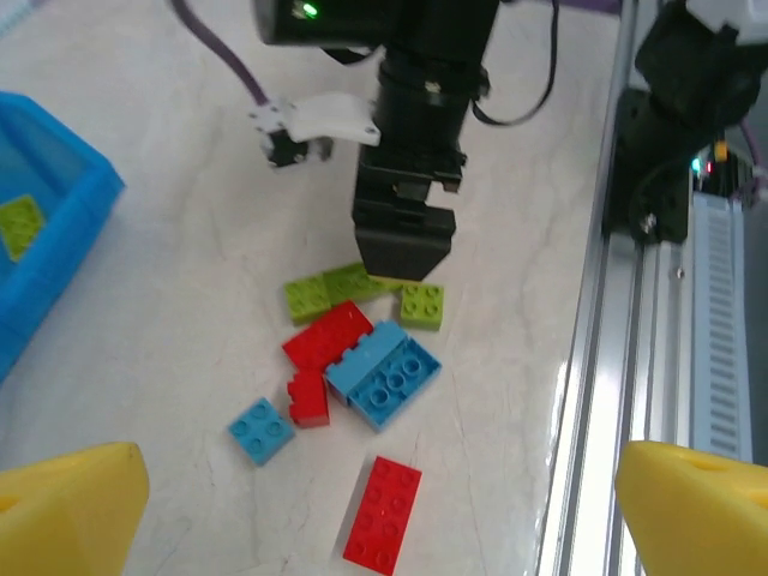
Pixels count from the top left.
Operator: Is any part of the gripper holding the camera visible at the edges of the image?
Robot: Yes, two yellow fingers.
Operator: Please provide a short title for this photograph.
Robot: Robot Arm Above Toy Bricks
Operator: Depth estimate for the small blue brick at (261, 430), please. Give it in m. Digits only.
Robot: 0.317
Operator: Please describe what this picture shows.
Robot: A black robotic arm reaches over a pale surface scattered with red, blue and lime-green toy bricks, with a blue container at the left and yellow gripper fingers in the lower corners.
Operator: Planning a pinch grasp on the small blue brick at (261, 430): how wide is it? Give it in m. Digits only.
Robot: 0.033
